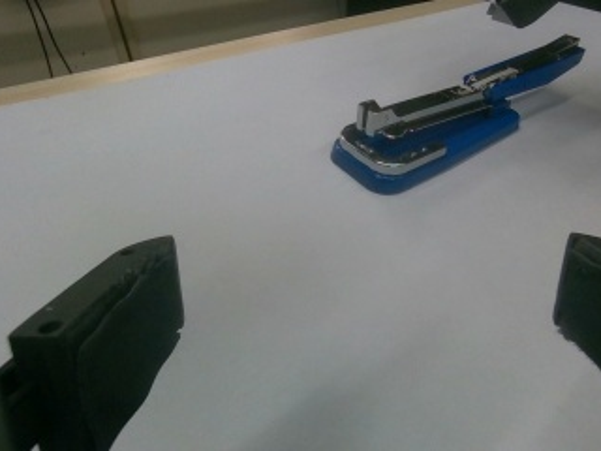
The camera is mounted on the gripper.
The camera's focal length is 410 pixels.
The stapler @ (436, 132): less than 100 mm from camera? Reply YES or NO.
NO
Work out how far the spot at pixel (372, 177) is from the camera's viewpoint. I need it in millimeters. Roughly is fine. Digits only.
225
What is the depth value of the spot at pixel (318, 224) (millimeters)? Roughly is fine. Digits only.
210
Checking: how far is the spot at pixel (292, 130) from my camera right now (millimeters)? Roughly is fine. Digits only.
280
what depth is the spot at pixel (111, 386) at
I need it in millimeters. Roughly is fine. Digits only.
67
